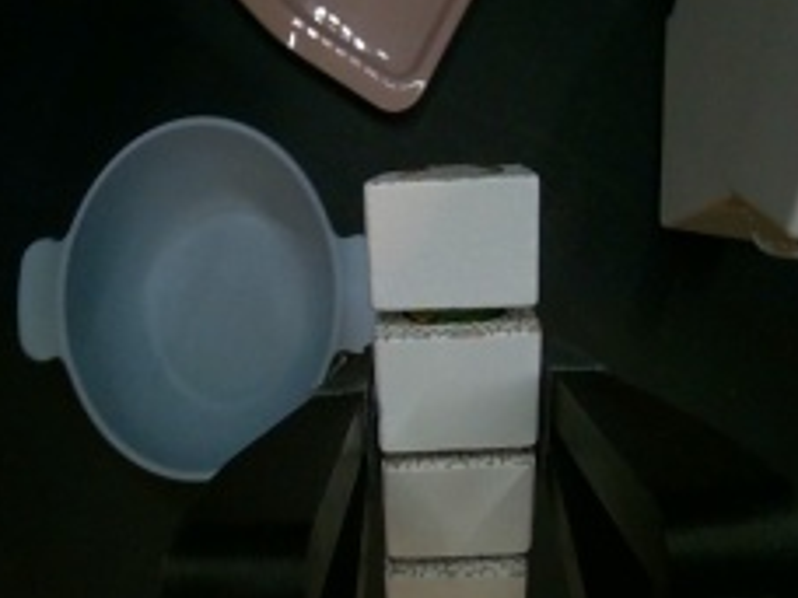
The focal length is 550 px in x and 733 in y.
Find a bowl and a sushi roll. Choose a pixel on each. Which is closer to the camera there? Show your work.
Bowl: at (204, 299), depth ≈ 27.8 cm
Sushi roll: at (456, 274), depth ≈ 11.0 cm
Comparison: 11.0 < 27.8
Closer: sushi roll
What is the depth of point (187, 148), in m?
0.25
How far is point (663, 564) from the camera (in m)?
0.07
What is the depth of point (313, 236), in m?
0.26
